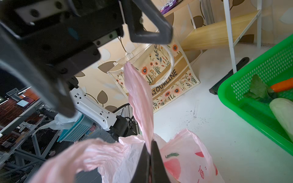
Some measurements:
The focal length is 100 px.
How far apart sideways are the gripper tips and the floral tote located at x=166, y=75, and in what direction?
7.2 cm to the right
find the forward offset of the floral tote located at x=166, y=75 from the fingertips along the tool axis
~33.8 cm
